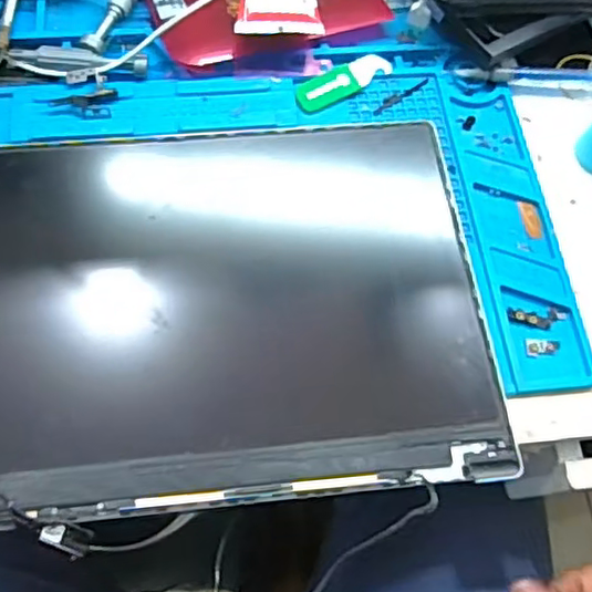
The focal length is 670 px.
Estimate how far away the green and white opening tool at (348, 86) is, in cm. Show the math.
Edge pixels: (297, 105), (388, 60)
Actual size across the line of sight ≈ 7.2 cm
Size in the image = √((388 − 297)² + (105 − 60)²) = 102 px
Distance from the camera = focal length × actual size / size in the image = 670 × 7.2 / 102 = 47.3 cm
